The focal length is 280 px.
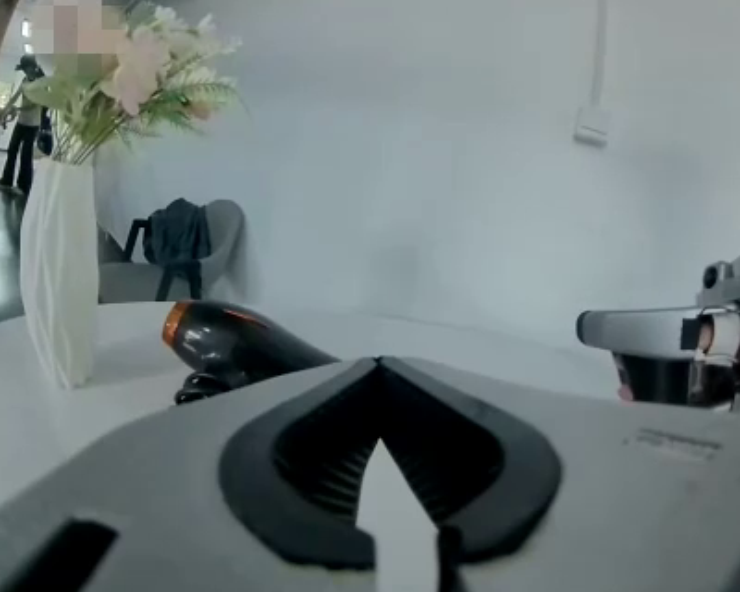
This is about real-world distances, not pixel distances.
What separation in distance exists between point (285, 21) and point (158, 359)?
1.357 metres

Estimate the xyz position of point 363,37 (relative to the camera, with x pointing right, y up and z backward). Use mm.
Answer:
(-21, 882, -702)

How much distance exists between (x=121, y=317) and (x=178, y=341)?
0.163 metres

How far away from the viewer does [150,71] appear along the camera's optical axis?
11.9cm

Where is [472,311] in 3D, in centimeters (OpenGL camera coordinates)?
(28.4, -5.0, -76.7)

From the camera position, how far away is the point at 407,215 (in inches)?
30.77

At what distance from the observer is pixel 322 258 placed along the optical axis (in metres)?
0.932

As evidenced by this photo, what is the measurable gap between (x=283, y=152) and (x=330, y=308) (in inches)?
23.65

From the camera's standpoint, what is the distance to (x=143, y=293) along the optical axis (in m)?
0.903

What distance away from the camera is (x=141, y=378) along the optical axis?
0.253 meters

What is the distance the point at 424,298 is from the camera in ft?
2.676

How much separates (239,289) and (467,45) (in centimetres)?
124.1

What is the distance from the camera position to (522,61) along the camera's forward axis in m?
0.542

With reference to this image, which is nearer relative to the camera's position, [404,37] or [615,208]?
[615,208]

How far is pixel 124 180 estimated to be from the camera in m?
1.582

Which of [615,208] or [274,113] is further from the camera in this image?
[274,113]

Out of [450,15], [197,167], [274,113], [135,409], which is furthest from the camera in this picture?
[197,167]

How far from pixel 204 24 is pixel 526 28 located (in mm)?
878

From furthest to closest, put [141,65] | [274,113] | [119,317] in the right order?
[274,113]
[119,317]
[141,65]

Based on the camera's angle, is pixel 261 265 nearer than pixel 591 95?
No

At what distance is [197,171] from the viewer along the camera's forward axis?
3.787 feet

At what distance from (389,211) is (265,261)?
542 mm

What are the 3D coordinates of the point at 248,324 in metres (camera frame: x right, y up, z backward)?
(-0.123, -0.033, -0.279)
